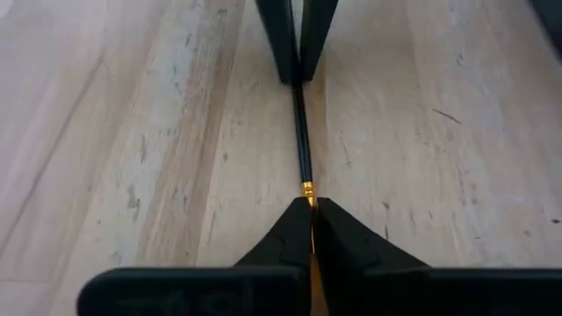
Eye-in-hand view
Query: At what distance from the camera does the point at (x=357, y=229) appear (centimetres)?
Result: Approximately 7.6cm.
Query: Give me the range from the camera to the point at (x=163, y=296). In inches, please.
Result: Approximately 1.4in.
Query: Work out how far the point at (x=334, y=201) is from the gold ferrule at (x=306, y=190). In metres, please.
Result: Approximately 0.011m.
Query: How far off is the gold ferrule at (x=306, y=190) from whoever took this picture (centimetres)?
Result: Approximately 11.1cm.
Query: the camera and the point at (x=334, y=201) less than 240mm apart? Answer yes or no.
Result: Yes.
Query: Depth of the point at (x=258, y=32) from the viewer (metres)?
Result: Approximately 0.136m.
